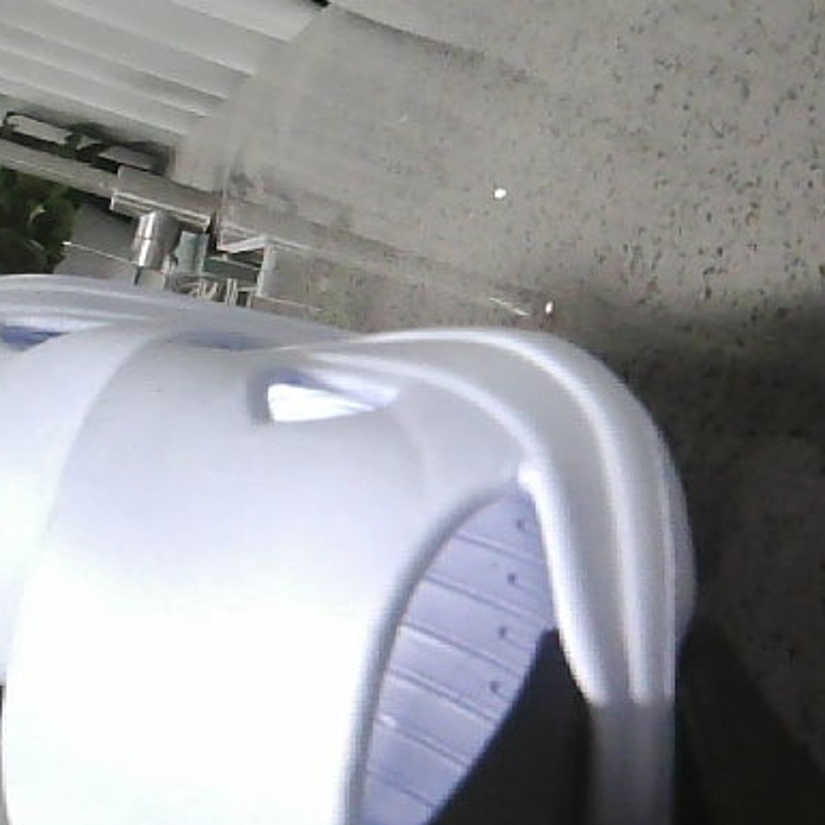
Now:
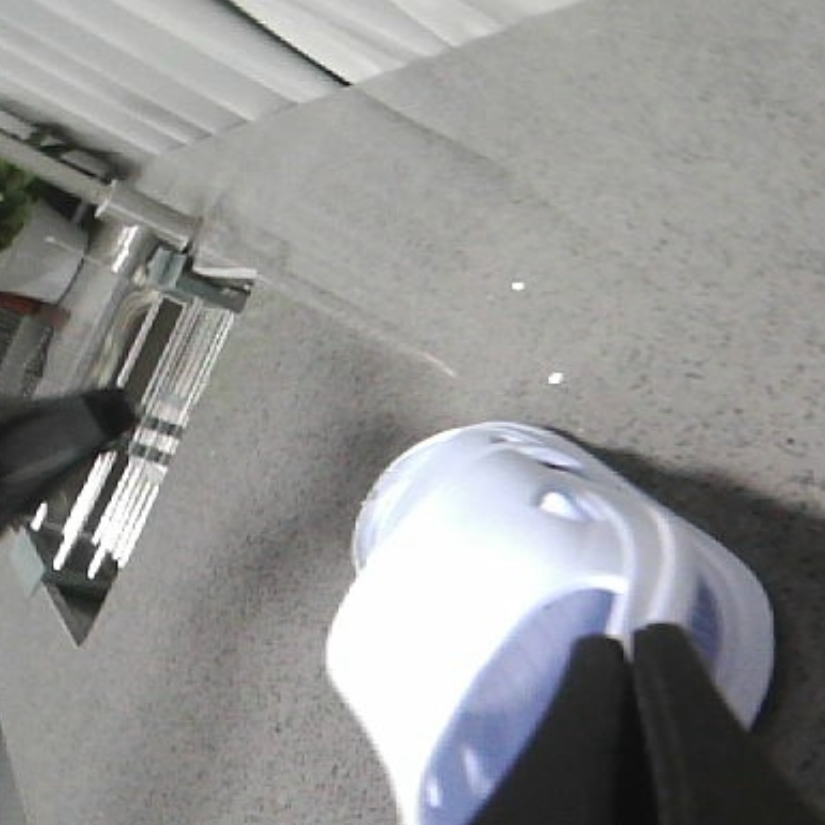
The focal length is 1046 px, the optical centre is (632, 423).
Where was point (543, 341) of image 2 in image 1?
[530, 260]
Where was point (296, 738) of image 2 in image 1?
hidden
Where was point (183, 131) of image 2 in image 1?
[197, 102]
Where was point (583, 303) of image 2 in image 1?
[572, 197]
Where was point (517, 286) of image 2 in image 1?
[498, 193]
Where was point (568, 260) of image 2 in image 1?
[550, 144]
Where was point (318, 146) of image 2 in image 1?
[307, 82]
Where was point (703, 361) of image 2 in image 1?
[726, 245]
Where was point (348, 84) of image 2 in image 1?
[326, 3]
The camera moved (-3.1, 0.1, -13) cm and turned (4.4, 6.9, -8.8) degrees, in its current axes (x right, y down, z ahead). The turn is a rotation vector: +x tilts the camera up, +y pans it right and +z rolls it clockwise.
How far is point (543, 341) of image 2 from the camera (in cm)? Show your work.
Same point in image 1: (530, 260)
Lens distortion: small
Corrected for the turn = (530, 260) rotated by (-4.4, -6.9, 8.8) degrees = (423, 316)
Parallax in x = 423 - 543 = -120 px
Pixels from centre = 423 - 632 = -209 px
Depth = (focal length * move right - pixels from centre * move ahead) / parallax = (1046 * (-3.1) - (-209) * (-13)) / (-120) = (-3242.6 - 2717) / (-120) = -5959.6 / (-120) = 49.7 cm
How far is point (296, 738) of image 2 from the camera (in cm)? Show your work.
Same point in image 1: hidden, so can't triangulate
Depth ≈ 52.2 cm
